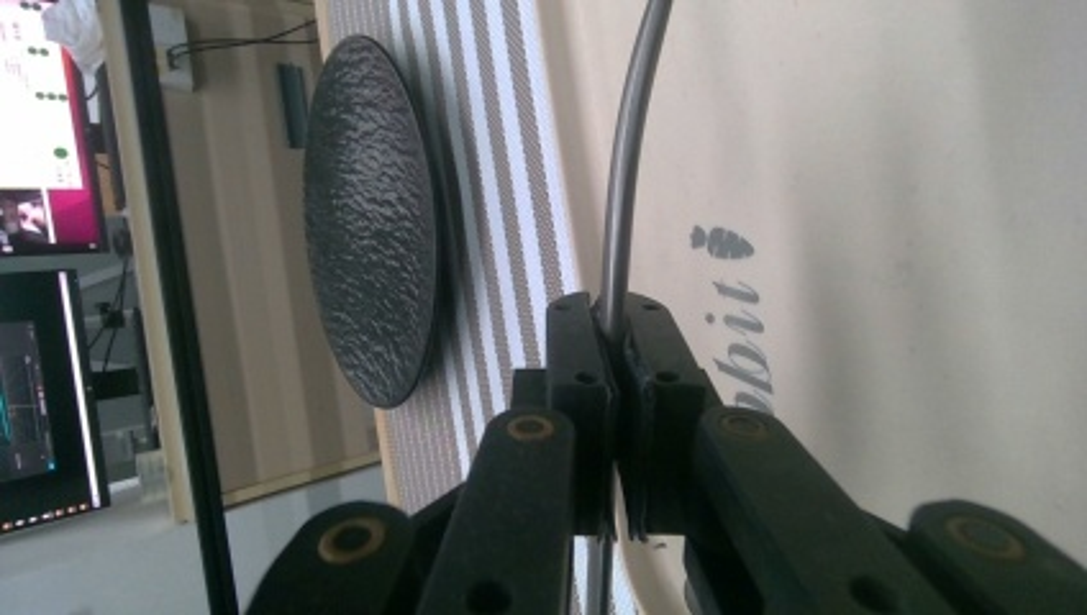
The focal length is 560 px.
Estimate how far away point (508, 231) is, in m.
0.24
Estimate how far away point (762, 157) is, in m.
0.14
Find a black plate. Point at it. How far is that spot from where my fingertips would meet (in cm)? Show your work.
Where the fingertips would meet: pixel (591, 343), depth ≈ 11.4 cm
Black plate: pixel (373, 224), depth ≈ 33.7 cm
Forward = object depth − fingertip depth = 33.7 − 11.4 = 22.3 cm
Right of the fingertips ≈ -11.4 cm
Down from the fingertips ≈ -5.7 cm
Total distance = √(forward² + right² + down²) = √(22.3² + (-11.4)² + (-5.7)²) = 25.7 cm
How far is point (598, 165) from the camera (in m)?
0.18
